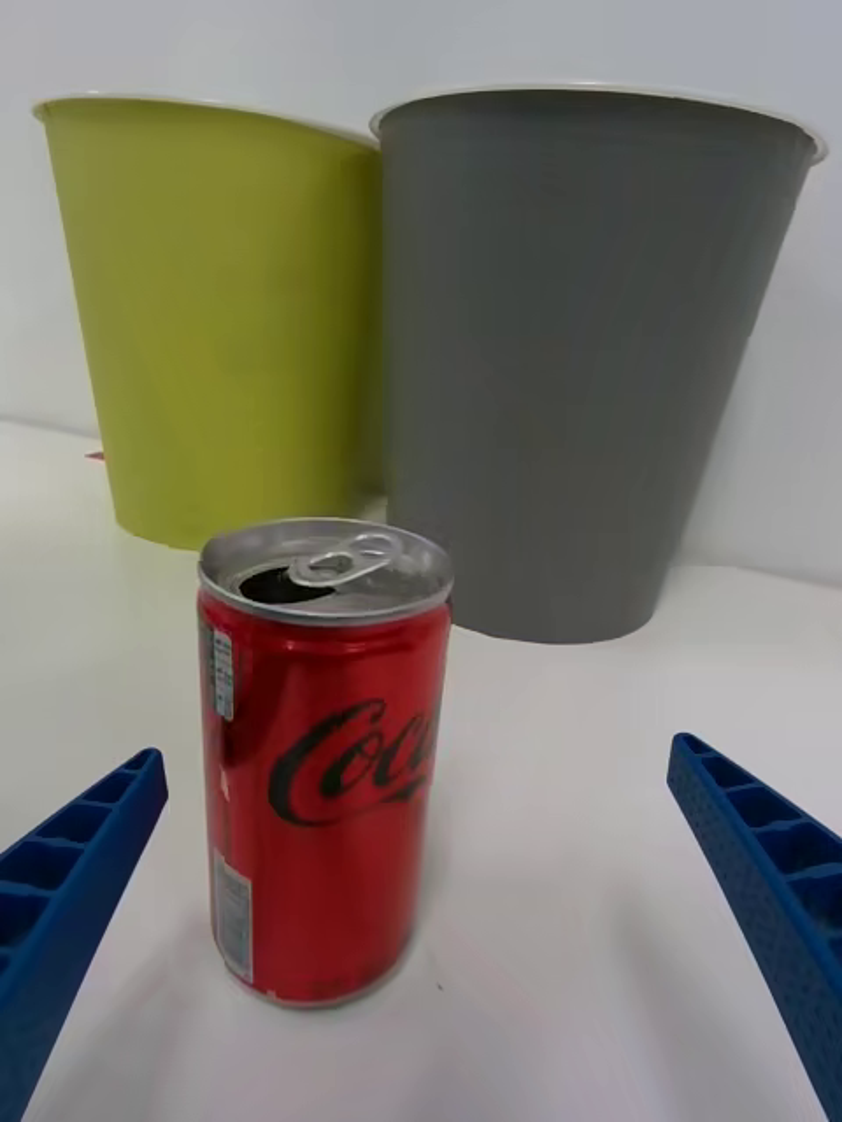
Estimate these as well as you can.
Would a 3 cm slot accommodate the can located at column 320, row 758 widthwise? No
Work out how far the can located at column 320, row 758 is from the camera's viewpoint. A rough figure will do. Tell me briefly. The camera is separated from the can located at column 320, row 758 by 13 cm.
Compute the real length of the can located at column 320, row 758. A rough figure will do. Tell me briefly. Measured along its longest side, the can located at column 320, row 758 is about 11 cm.
